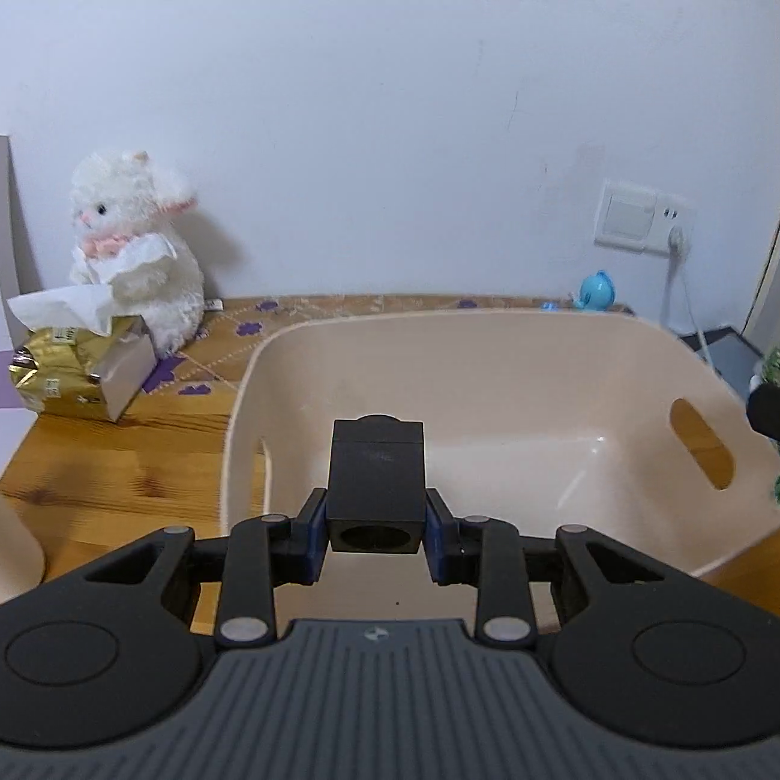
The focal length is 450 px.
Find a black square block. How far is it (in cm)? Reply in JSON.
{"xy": [376, 480], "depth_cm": 13.3}
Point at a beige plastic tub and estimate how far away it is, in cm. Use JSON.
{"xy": [526, 360], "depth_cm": 31.3}
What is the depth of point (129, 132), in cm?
40.8
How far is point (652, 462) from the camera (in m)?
0.299
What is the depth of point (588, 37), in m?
0.359
